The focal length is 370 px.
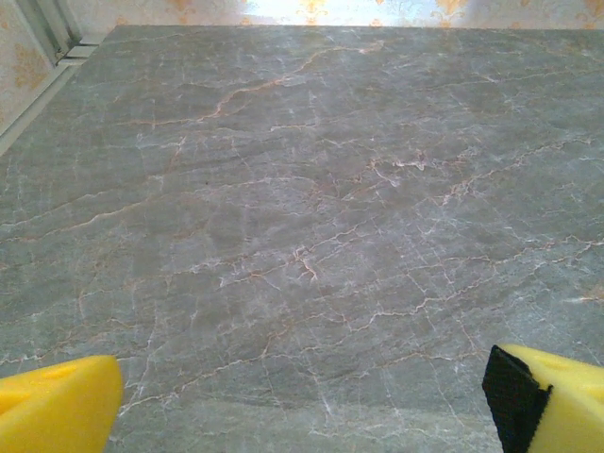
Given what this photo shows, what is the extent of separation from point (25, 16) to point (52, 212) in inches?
11.67

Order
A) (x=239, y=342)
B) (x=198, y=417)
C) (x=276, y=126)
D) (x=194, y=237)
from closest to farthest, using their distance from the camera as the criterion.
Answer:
(x=198, y=417)
(x=239, y=342)
(x=194, y=237)
(x=276, y=126)

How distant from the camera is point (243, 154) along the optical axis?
0.854ft

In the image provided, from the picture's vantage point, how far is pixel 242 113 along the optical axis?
0.292m

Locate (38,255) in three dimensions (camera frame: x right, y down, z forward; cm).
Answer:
(-14.7, 1.6, 20.8)

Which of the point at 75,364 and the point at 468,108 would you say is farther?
the point at 468,108

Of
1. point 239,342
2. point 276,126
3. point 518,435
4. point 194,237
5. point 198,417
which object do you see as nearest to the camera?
point 518,435

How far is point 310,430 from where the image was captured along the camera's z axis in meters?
0.150

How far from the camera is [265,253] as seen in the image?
206mm

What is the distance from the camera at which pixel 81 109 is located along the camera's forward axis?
301mm

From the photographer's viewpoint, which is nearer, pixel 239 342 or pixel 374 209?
pixel 239 342

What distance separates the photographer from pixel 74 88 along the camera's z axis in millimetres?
323

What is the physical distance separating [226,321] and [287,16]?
34.9 cm

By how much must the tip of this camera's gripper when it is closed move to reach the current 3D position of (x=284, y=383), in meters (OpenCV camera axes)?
(-0.007, 0.034, 0.068)

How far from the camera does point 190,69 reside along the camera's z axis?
0.338 metres

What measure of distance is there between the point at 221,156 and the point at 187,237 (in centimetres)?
7.2

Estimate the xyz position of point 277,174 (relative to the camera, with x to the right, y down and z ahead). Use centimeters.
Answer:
(-1.3, -3.5, 24.6)

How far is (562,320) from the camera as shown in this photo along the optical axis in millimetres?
177

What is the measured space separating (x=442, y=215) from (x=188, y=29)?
0.336 m

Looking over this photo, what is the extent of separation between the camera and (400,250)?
0.205m

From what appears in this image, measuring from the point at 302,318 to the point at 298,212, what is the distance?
6.9cm

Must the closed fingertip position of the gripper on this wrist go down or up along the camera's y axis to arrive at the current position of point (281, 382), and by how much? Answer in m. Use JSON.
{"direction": "down", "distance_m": 0.033}

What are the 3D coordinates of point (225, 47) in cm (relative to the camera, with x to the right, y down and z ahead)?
(-7.1, -17.8, 36.4)

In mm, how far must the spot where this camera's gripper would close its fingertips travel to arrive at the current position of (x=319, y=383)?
76

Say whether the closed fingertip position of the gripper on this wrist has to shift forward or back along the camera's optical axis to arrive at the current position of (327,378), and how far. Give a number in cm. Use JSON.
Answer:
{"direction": "forward", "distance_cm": 6.9}

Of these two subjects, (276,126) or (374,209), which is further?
(276,126)

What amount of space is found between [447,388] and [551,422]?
0.313 feet
